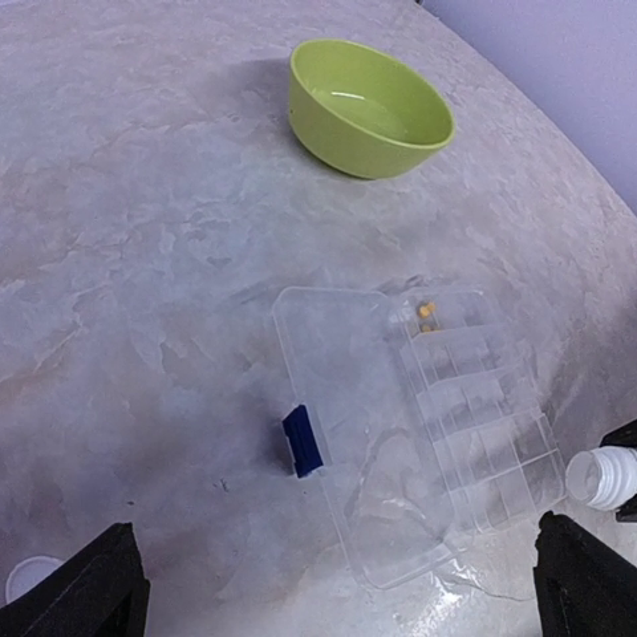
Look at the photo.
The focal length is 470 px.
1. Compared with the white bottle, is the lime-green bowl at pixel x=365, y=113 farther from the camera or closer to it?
farther
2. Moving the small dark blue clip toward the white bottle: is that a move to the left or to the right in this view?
right
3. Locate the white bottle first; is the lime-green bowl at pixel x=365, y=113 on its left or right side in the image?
left
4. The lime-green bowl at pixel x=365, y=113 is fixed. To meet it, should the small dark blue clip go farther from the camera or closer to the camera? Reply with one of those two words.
farther
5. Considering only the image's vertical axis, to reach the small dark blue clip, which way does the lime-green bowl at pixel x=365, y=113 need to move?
down
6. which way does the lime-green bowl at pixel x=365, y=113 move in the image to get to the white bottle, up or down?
down
